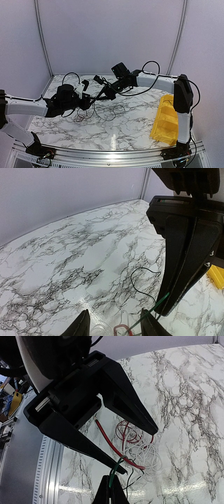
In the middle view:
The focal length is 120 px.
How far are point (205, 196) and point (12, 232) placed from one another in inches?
22.53

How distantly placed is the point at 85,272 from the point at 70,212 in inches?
13.51

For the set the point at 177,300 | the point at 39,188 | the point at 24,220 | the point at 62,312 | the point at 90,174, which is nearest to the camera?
the point at 177,300

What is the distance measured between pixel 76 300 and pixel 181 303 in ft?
0.88

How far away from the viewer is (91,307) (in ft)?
0.79

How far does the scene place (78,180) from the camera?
1.400 feet

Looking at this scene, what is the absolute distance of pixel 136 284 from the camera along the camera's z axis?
294 millimetres

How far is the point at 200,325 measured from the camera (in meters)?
0.21

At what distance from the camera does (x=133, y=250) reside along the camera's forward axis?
0.38m

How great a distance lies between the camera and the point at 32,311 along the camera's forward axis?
208mm

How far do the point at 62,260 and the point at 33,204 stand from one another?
274 mm

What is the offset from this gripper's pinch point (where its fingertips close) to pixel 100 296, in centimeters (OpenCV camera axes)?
(-3.4, 4.5, 17.0)

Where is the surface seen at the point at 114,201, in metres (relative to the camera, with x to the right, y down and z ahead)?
(0.000, -0.311, 0.654)

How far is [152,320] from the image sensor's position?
70mm

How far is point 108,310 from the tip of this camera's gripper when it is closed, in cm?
16.5

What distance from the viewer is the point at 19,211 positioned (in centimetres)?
33.4

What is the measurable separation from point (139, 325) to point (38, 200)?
1.740 feet

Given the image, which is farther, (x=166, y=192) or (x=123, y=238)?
(x=166, y=192)

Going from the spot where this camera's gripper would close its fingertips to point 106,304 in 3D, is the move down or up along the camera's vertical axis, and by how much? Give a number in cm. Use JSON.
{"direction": "down", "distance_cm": 6.0}

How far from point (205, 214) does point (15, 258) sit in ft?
1.52

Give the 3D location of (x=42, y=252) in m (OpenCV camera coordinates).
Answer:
(-0.231, -0.005, 0.331)

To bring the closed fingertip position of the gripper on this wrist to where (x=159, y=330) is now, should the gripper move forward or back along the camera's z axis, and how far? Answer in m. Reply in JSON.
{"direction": "back", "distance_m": 0.035}

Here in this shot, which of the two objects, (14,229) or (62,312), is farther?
(14,229)

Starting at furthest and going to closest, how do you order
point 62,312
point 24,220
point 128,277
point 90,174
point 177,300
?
point 90,174 > point 24,220 > point 128,277 > point 62,312 > point 177,300

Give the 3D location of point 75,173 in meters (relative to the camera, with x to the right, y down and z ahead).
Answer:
(-0.162, -0.338, 0.397)

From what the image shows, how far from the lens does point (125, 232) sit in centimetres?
44.1
